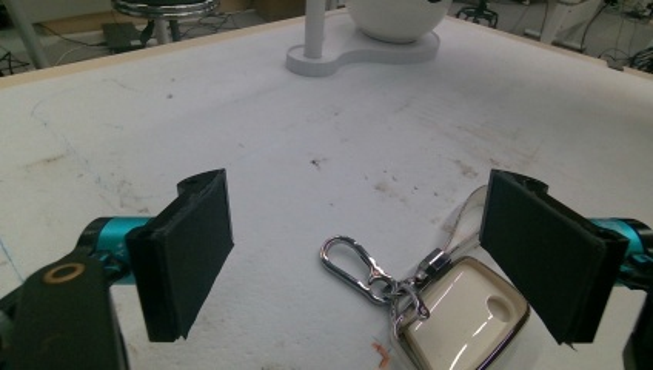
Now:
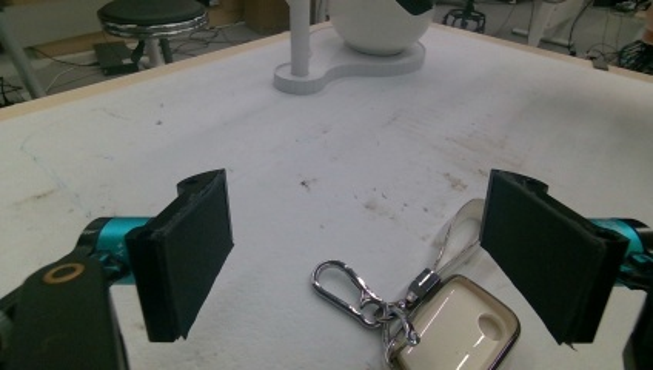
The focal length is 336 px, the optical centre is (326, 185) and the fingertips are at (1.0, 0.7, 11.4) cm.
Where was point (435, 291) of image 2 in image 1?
[444, 271]
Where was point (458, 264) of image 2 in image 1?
[467, 247]
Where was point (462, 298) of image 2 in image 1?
[472, 279]
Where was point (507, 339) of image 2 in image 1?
[515, 322]
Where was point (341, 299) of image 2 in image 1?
[349, 275]
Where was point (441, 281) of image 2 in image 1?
[450, 262]
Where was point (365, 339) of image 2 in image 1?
[373, 315]
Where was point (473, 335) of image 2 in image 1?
[482, 315]
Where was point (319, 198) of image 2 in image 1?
[329, 177]
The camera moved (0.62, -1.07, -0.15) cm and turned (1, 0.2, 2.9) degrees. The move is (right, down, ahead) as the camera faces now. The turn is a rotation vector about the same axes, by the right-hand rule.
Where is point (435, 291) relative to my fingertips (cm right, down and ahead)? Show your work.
In image 1: (444, 271)
Lens distortion: small
With the camera's turn undone = (444, 271) rotated by (-1, -0.2, -2.9) degrees = (448, 271)
Shift in y = 271 - 291 = -20 px
Pixels from centre = 271 - 185 = 86 px
Depth = (focal length * move down - pixels from centre * move ahead) / shift = (336 * (-1.07) - 86 * (-0.15)) / (-20) = (-359.52 - (-12.9)) / (-20) = -346.62 / (-20) = 17.3 cm
Right of the camera = (x - centre x) * depth / focal length = (435 - 326) * 17.3 / 336 = 5.6 cm
Down from the camera = (y - centre y) * depth / focal length = (291 - 185) * 17.3 / 336 = 5.5 cm
From the fingertips = (right, down, depth) - fingertips = (5.6, 5.5, 17.3) - (1.0, 0.7, 11.4) = (4.6, 4.8, 5.9) cm
Between the fingers? no
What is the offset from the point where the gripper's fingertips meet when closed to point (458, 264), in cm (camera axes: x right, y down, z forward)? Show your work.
In image 1: (467, 247)
Lens distortion: small
With the camera's turn undone = (467, 247) rotated by (-1, -0.2, -2.9) degrees = (469, 246)
Shift in y = 246 - 264 = -18 px
Pixels from centre = 246 - 185 = 61 px
Depth = (focal length * move down - pixels from centre * move ahead) / shift = (336 * (-1.07) - 61 * (-0.15)) / (-18) = (-359.52 - (-9.15)) / (-18) = -350.37 / (-18) = 19.5 cm
Right of the camera = (x - centre x) * depth / focal length = (458 - 326) * 19.5 / 336 = 7.7 cm
Down from the camera = (y - centre y) * depth / focal length = (264 - 185) * 19.5 / 336 = 4.6 cm
From the fingertips = (right, down, depth) - fingertips = (7.7, 4.6, 19.5) - (1.0, 0.7, 11.4) = (6.7, 3.9, 8.1) cm
Between the fingers? no
